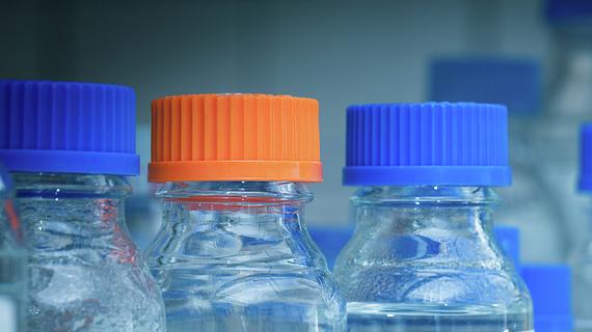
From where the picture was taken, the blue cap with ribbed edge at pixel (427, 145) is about 70.1 centimetres away.
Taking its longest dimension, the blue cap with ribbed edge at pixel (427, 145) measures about 5.4 centimetres.
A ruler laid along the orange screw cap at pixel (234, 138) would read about 5.3 centimetres.
